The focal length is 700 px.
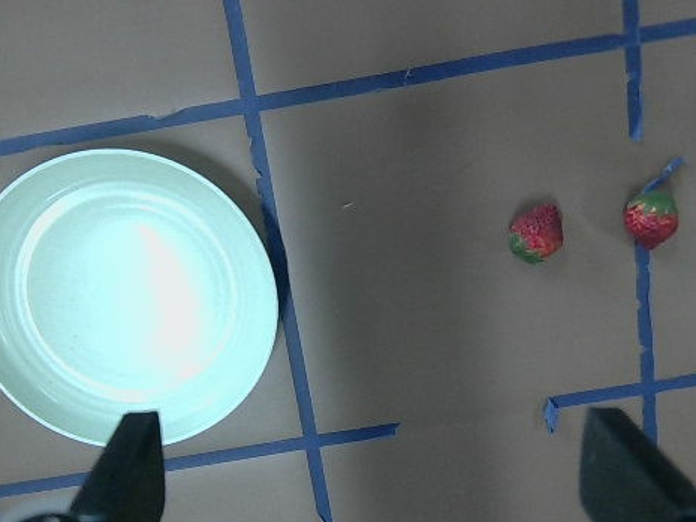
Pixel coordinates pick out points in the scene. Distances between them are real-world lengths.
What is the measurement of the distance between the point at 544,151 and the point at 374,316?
152mm

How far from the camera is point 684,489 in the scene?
11.5 cm

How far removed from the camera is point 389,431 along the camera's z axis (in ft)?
1.630

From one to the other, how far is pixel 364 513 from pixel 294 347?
14.0 cm

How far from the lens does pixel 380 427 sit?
49.5cm

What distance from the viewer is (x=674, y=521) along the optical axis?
0.111 m

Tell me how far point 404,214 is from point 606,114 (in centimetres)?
14.1

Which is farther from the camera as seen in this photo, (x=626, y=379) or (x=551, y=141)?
(x=626, y=379)

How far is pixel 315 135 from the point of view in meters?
0.439

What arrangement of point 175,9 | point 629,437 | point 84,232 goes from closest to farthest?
point 629,437 → point 175,9 → point 84,232

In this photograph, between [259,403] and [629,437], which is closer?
[629,437]

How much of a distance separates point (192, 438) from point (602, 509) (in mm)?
394

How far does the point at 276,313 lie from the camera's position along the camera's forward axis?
0.443 meters

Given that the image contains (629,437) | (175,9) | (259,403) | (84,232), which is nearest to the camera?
(629,437)

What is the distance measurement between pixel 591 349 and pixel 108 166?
34.1cm

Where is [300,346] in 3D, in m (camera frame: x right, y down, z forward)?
(-0.033, 0.058, 0.476)

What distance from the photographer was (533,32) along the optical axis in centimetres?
43.0

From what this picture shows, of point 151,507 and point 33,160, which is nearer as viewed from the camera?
point 151,507

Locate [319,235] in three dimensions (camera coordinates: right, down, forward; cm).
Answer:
(-1.9, -1.7, 45.6)

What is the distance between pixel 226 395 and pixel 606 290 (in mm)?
264

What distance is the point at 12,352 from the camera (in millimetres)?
449

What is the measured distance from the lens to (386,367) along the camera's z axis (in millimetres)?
483

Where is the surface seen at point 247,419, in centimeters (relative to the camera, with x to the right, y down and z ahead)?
(-7.0, 11.1, 48.8)
